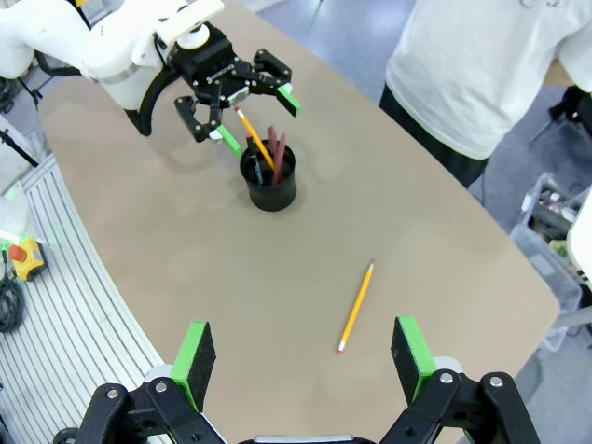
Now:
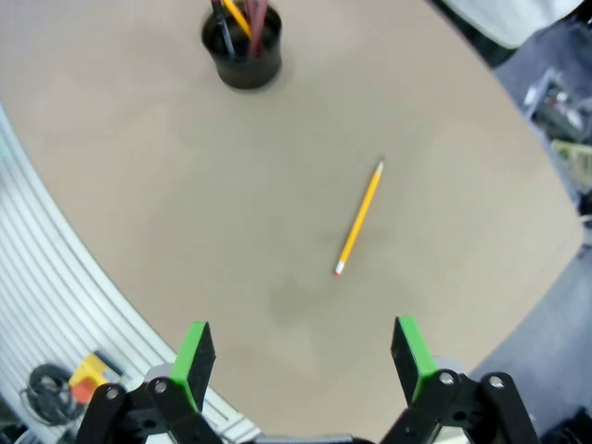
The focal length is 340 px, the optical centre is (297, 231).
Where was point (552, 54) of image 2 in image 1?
[545, 158]
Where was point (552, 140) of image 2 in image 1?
[549, 241]
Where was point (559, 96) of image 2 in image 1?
[552, 196]
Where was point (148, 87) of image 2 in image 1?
[197, 203]
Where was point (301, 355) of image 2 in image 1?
[310, 419]
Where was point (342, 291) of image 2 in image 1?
[344, 364]
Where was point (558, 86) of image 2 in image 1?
[552, 187]
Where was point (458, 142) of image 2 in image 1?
[434, 243]
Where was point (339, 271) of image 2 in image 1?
[341, 349]
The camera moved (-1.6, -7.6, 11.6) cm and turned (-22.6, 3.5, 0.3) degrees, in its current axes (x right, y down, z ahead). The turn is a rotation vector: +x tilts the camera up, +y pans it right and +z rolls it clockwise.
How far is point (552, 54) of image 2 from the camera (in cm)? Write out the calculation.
Same point in image 1: (545, 158)
Lens distortion: too large to triangulate
Estimated depth ≈ 133.0 cm
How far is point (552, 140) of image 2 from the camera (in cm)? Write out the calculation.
Same point in image 1: (549, 241)
Lens distortion: too large to triangulate
Estimated depth ≈ 121.1 cm
